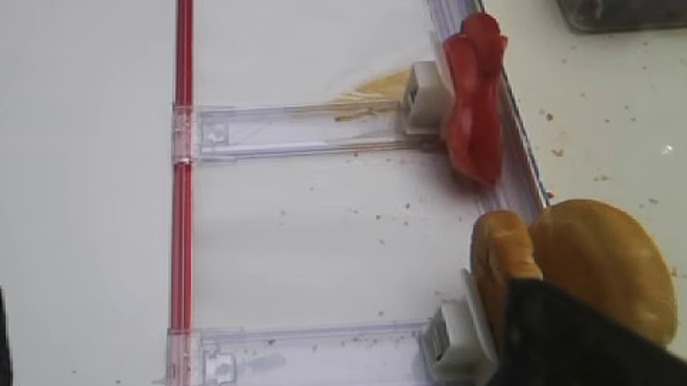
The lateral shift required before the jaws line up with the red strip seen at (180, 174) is 38 millimetres left.
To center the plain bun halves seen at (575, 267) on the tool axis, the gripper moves 128 millimetres right and 67 millimetres down.
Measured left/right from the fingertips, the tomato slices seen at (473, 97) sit 113 millimetres right.
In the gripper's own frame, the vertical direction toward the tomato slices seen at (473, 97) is down.
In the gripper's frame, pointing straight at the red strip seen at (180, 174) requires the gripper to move down.
